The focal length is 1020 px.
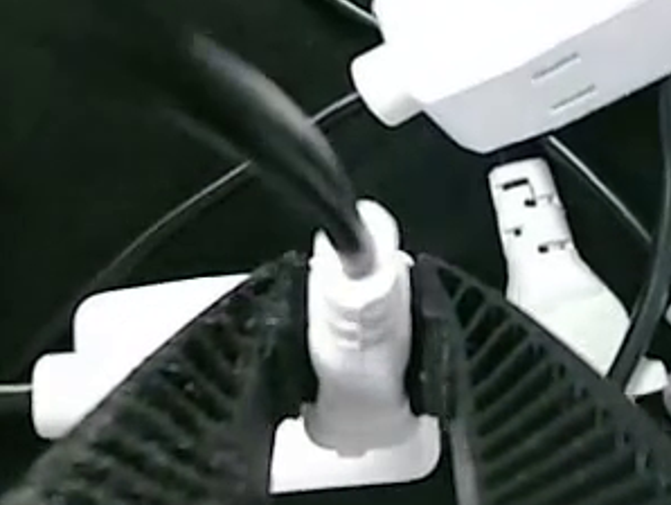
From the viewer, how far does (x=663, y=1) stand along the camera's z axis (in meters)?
0.120

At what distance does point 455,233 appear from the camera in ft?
0.512

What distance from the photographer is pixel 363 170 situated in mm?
159

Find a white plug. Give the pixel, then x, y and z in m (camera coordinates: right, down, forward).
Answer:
(354, 373), at (0.002, 0.014, 0.123)

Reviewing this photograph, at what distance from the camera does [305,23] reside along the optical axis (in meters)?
0.162

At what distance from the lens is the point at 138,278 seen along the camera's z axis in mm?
162

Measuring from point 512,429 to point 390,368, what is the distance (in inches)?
0.98

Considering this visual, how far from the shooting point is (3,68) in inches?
6.56

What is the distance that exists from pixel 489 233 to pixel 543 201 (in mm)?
11

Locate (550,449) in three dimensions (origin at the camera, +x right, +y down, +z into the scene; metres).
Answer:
(0.021, 0.019, 0.099)

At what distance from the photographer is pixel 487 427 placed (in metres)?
0.104

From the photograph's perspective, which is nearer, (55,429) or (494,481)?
(494,481)

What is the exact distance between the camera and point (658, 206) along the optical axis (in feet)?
0.501

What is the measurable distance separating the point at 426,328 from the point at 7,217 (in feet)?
0.249

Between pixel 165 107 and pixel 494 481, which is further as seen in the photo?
pixel 165 107

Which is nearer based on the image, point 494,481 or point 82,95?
point 494,481

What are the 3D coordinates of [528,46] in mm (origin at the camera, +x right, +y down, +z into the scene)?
(23, -25, 121)

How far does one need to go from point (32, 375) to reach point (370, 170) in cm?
5.9
